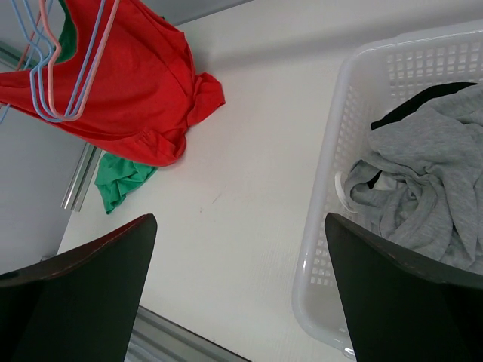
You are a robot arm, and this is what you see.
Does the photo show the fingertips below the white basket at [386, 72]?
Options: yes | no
yes
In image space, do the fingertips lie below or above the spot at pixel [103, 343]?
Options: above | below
above
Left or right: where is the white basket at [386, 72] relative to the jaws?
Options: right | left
right
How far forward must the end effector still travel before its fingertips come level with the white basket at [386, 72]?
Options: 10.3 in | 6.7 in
10.3 in
